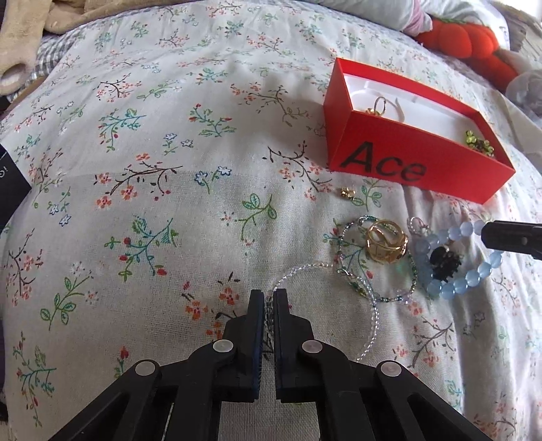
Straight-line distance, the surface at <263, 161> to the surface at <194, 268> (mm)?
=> Approximately 88 mm.
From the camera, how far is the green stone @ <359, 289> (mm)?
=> Approximately 137 mm.
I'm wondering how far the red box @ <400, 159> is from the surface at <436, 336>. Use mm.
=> Approximately 129 mm.
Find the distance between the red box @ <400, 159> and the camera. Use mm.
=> Approximately 165 mm.
